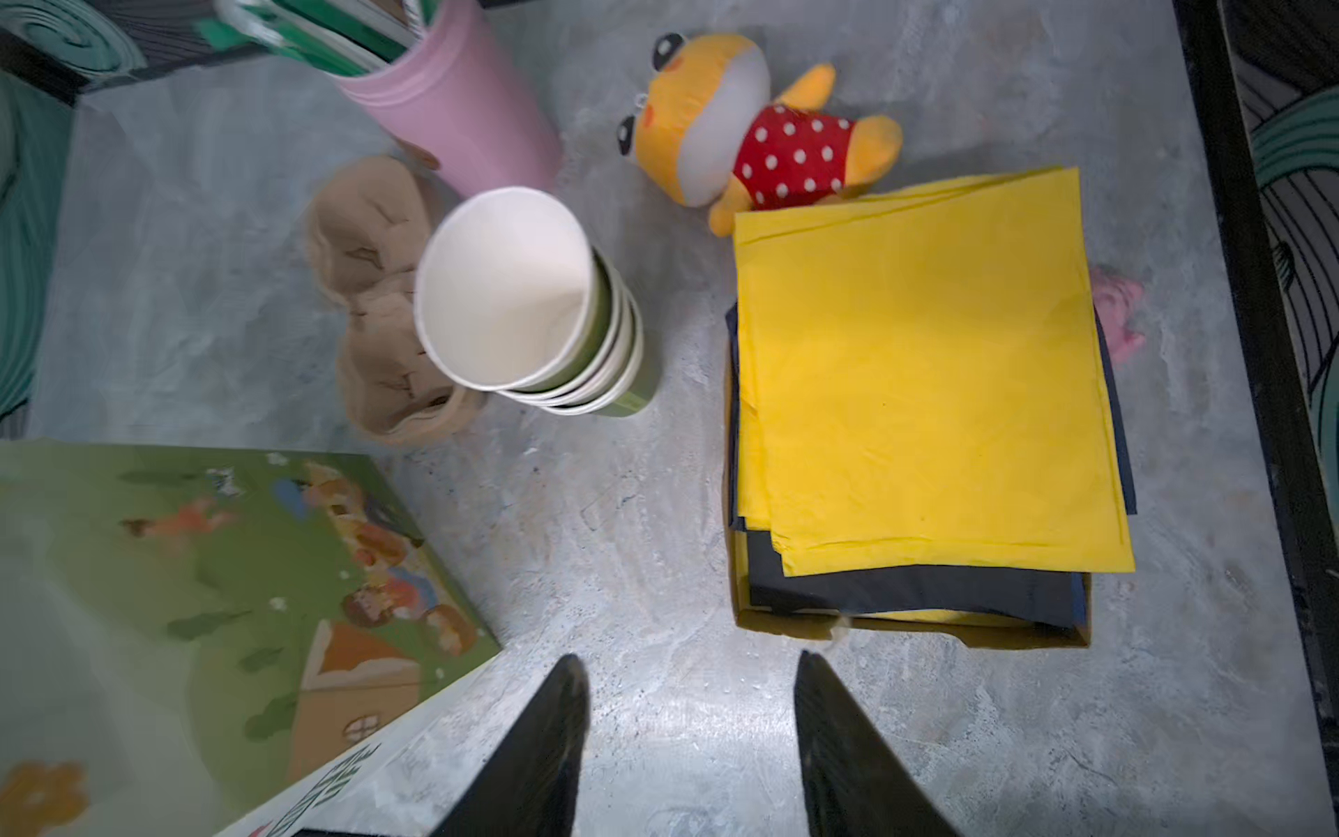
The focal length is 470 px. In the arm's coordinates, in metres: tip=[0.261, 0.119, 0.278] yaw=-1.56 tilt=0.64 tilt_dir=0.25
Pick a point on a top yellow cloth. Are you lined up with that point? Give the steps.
Top yellow cloth: at (932, 440)
Where the gripper would land if lowered vertically: (742, 548)
Error right in the picture ≈ 0.122 m
Error up in the picture ≈ 0.065 m
Picture right, in the arm's axes = (cos(yaw), sin(yaw)) = (cos(-1.56), sin(-1.56)) = (0.011, -1.000)
Picture up, in the arm's axes = (-sin(yaw), cos(yaw)) = (1.000, 0.011)
Move = error right × picture right + error up × picture up = 0.122 × (0.011, -1.000) + 0.065 × (1.000, 0.011) = (0.066, -0.121) m
New position = tip + move = (0.261, 0.119) + (0.066, -0.121) = (0.327, -0.002) m
Distance to move = √(0.066² + (-0.121)²) = 0.138 m
Lined up (within 0.02 m)? 0.138 ≥ 0.02, so no
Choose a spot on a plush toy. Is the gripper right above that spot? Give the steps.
Plush toy: at (736, 149)
Where the gripper would land if lowered vertically: (742, 548)
Error right in the picture ≈ 0.001 m
Error up in the picture ≈ 0.267 m
Picture right, in the arm's axes = (cos(yaw), sin(yaw)) = (cos(-1.56), sin(-1.56)) = (0.011, -1.000)
Picture up, in the arm's axes = (-sin(yaw), cos(yaw)) = (1.000, 0.011)
Move = error right × picture right + error up × picture up = 0.001 × (0.011, -1.000) + 0.267 × (1.000, 0.011) = (0.267, 0.002) m
New position = tip + move = (0.261, 0.119) + (0.267, 0.002) = (0.528, 0.121) m
Distance to move = √(0.267² + 0.002²) = 0.267 m
Lined up (within 0.02 m)? 0.267 ≥ 0.02, so no
